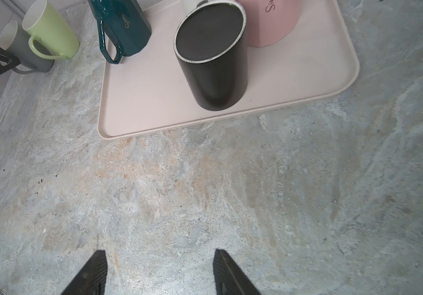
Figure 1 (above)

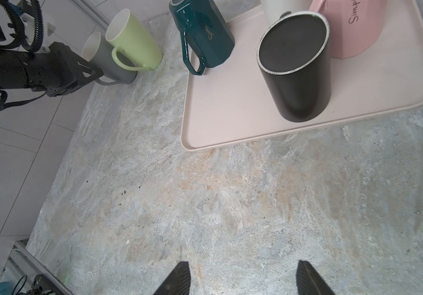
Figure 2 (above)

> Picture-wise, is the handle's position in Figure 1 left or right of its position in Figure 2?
left
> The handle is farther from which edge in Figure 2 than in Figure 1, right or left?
left
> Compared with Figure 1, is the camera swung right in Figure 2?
no
